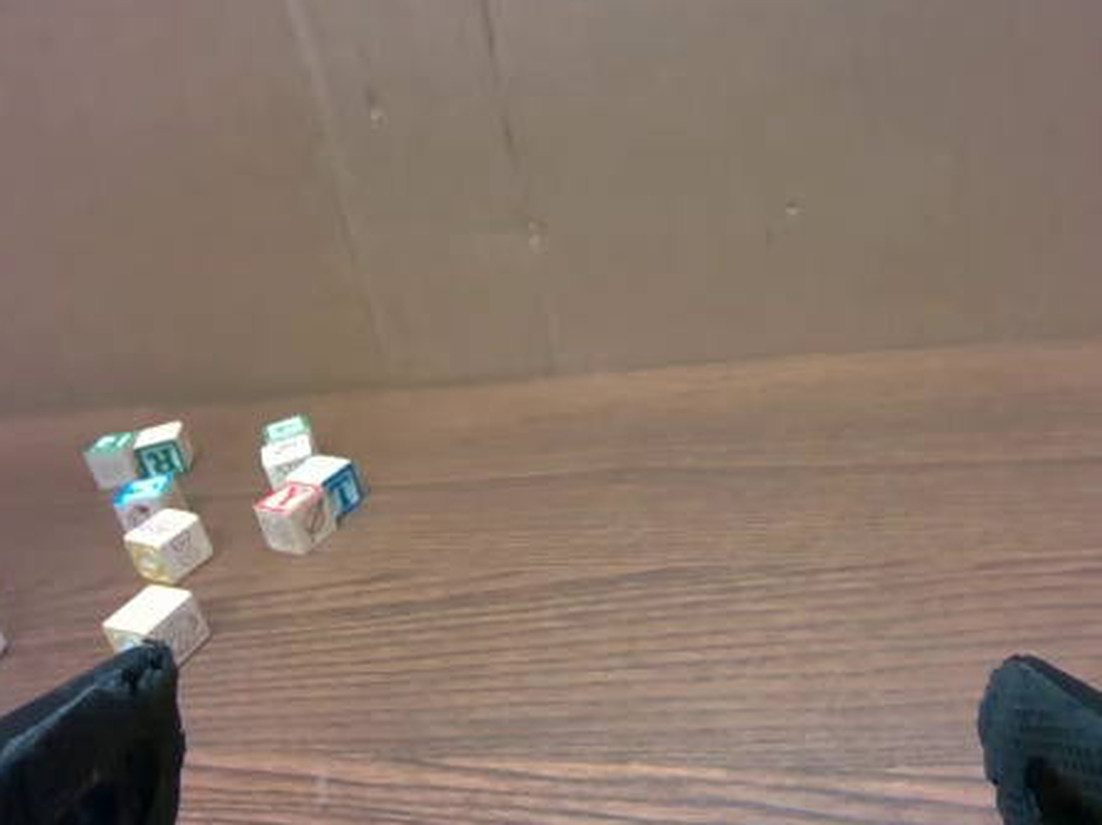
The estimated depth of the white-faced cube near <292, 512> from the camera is 461 mm.
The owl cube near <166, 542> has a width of 42 mm.
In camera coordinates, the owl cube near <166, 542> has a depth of 453 mm.
